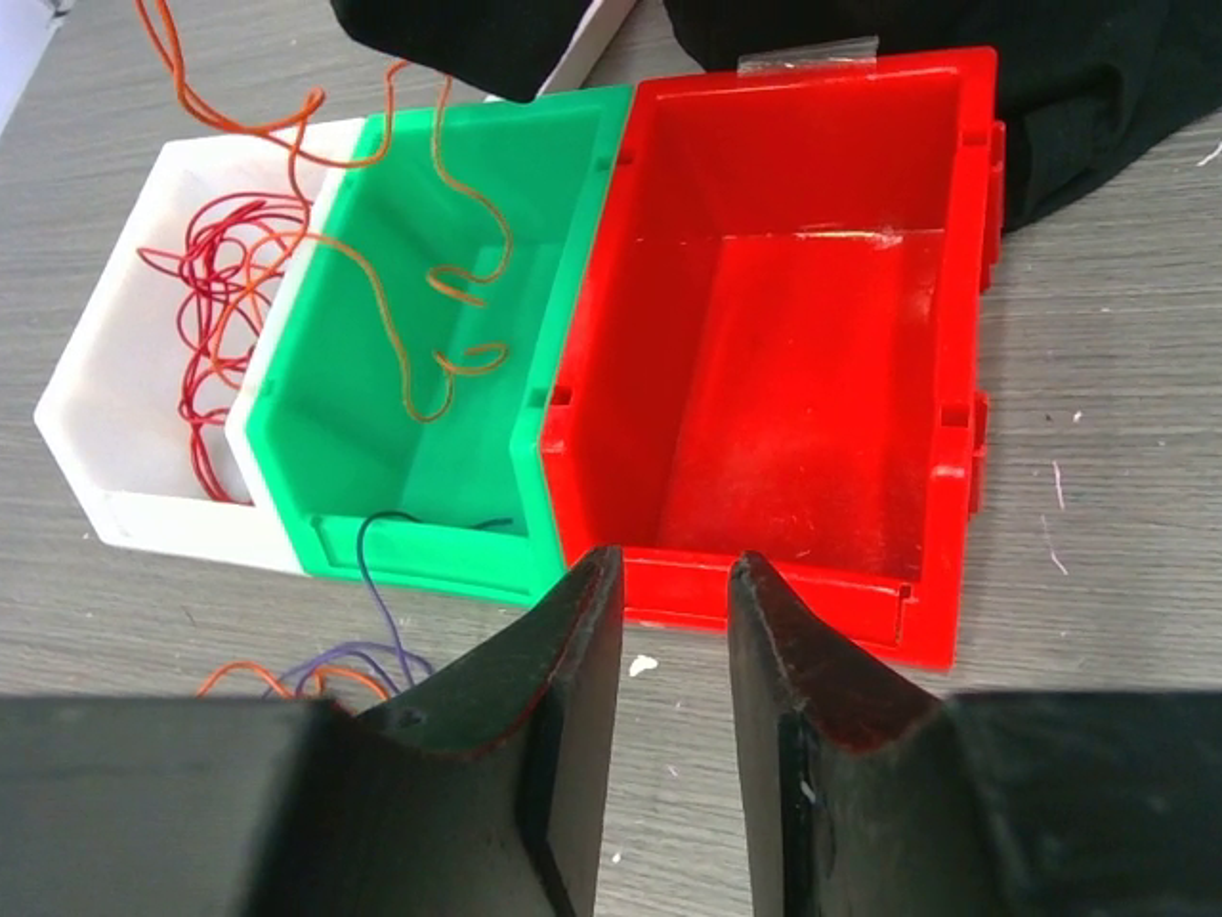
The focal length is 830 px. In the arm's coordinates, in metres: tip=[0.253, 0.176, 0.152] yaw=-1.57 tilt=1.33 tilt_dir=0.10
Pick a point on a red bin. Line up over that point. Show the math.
Red bin: at (766, 415)
Going straight down, the gripper lands at: (826, 695)
Offset right in the image ~ -0.014 m
Offset up in the image ~ 0.103 m
Image right, in the arm's axes = (cos(yaw), sin(yaw)) = (cos(-1.57), sin(-1.57)) = (0.001, -1.000)
Image up, in the arm's axes = (-sin(yaw), cos(yaw)) = (1.000, 0.001)
Move = offset right * image right + offset up * image up = -0.014 * (0.001, -1.000) + 0.103 * (1.000, 0.001) = (0.103, 0.014) m
Goal = tip + move = (0.253, 0.176) + (0.103, 0.014) = (0.356, 0.190) m
Length of the move = sqrt(0.103**2 + 0.014**2) = 0.104 m
Lined up to begin with (within 0.02 m)? 0.104 >= 0.02, so no
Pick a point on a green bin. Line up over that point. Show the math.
Green bin: at (356, 463)
Going straight down, the gripper lands at: (826, 695)
Offset right in the image ~ -0.173 m
Offset up in the image ~ 0.094 m
Image right, in the arm's axes = (cos(yaw), sin(yaw)) = (cos(-1.57), sin(-1.57)) = (0.001, -1.000)
Image up, in the arm's axes = (-sin(yaw), cos(yaw)) = (1.000, 0.001)
Move = offset right * image right + offset up * image up = -0.173 * (0.001, -1.000) + 0.094 * (1.000, 0.001) = (0.094, 0.173) m
Goal = tip + move = (0.253, 0.176) + (0.094, 0.173) = (0.347, 0.349) m
Length of the move = sqrt(0.094**2 + 0.173**2) = 0.197 m
Lined up to begin with (within 0.02 m)? 0.197 >= 0.02, so no
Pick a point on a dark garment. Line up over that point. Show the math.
Dark garment: at (1121, 67)
Going straight down, the gripper lands at: (826, 695)
Offset right in the image ~ 0.123 m
Offset up in the image ~ 0.189 m
Image right, in the arm's axes = (cos(yaw), sin(yaw)) = (cos(-1.57), sin(-1.57)) = (0.001, -1.000)
Image up, in the arm's axes = (-sin(yaw), cos(yaw)) = (1.000, 0.001)
Move = offset right * image right + offset up * image up = 0.123 * (0.001, -1.000) + 0.189 * (1.000, 0.001) = (0.189, -0.123) m
Goal = tip + move = (0.253, 0.176) + (0.189, -0.123) = (0.442, 0.053) m
Length of the move = sqrt(0.189**2 + (-0.123)**2) = 0.225 m
Lined up to begin with (within 0.02 m)? 0.225 >= 0.02, so no
